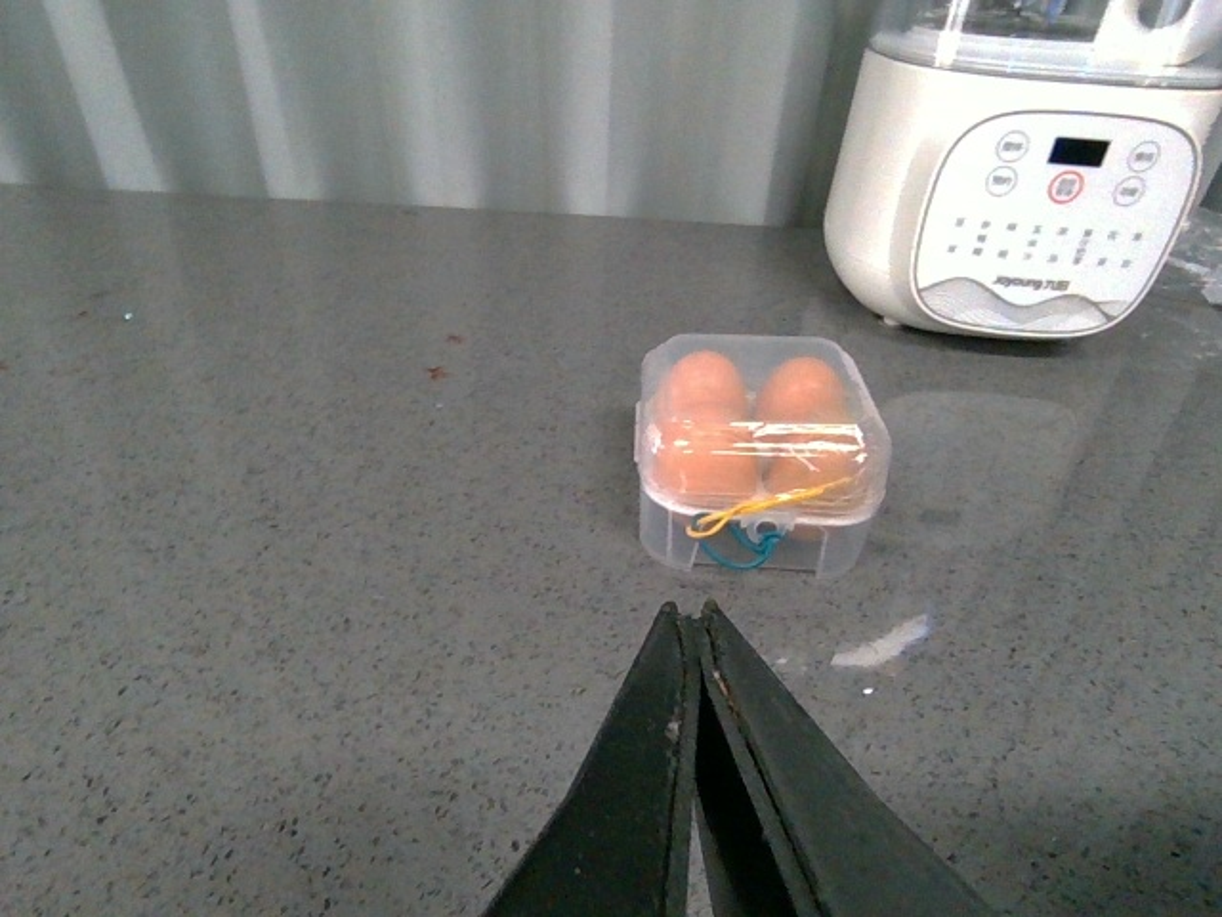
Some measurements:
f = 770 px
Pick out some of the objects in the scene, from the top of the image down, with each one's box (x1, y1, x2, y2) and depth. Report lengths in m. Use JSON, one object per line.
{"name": "white kitchen appliance", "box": [825, 0, 1222, 338], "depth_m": 0.433}
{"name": "clear plastic egg container", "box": [634, 334, 890, 577], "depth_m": 0.293}
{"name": "brown egg", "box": [655, 350, 748, 420], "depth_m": 0.329}
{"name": "brown egg", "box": [754, 357, 850, 424], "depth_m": 0.331}
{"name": "brown egg", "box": [651, 409, 758, 504], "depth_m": 0.292}
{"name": "brown egg", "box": [764, 430, 865, 506], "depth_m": 0.291}
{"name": "yellow rubber band", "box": [685, 478, 853, 539], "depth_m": 0.297}
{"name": "teal rubber band", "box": [693, 516, 785, 571], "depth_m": 0.302}

